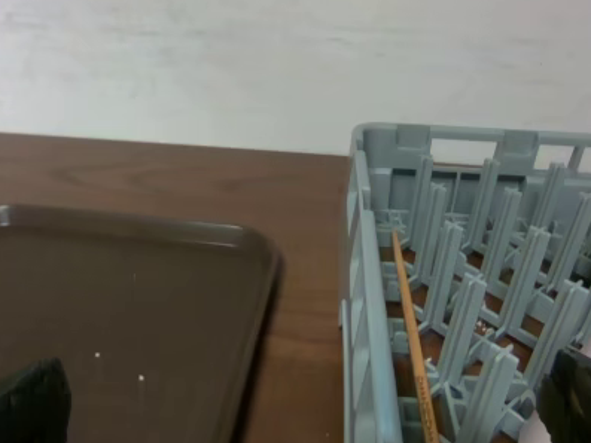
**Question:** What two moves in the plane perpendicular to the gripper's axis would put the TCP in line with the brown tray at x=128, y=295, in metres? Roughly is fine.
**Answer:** 0.13 m to the left, 0.14 m down.

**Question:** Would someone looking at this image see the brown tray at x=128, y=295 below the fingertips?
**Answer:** No.

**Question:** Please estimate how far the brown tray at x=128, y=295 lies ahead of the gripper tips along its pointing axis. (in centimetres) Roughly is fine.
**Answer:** 24 cm.

